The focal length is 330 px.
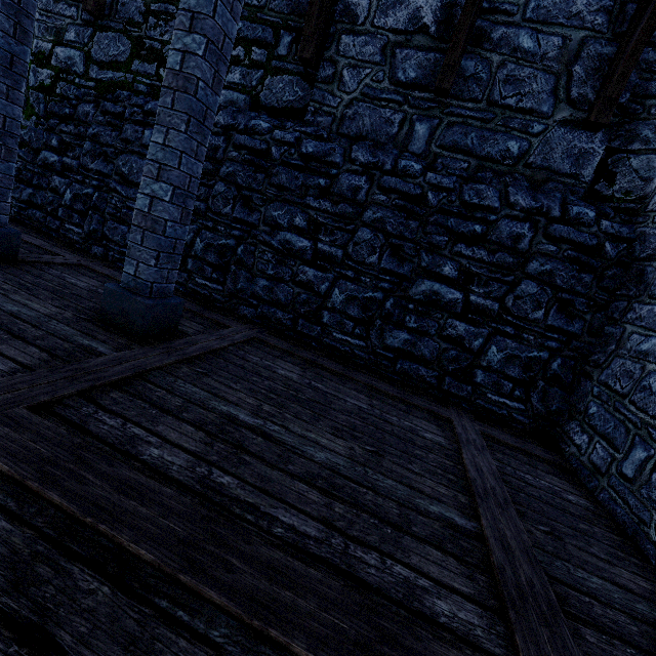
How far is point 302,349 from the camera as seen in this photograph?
4.53m

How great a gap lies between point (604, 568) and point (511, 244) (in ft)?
11.1

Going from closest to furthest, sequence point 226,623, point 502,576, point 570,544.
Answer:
point 226,623
point 502,576
point 570,544

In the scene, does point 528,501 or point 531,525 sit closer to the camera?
point 531,525

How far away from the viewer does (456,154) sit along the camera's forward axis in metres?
4.54

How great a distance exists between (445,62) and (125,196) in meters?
5.16

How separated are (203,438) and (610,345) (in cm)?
448

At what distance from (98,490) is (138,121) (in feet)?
20.2

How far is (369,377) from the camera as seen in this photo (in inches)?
169

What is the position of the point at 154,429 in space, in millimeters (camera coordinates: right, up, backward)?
(-1061, -623, -2004)

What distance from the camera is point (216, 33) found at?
9.13 feet

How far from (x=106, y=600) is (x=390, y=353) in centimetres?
391

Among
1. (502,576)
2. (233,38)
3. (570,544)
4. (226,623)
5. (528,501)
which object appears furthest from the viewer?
(233,38)

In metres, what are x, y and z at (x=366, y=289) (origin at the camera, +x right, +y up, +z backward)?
(0.54, 0.54, -4.58)

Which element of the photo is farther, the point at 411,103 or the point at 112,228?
the point at 112,228

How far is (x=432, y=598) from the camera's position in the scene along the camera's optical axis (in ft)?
5.01

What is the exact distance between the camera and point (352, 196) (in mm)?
4637

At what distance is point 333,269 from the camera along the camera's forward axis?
471cm

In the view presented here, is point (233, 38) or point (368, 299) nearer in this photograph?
point (233, 38)

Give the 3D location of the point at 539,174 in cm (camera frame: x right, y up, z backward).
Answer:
(279, 202, -432)

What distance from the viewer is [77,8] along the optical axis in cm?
591

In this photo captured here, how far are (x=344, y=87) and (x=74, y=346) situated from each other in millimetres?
4849

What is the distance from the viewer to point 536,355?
4129mm
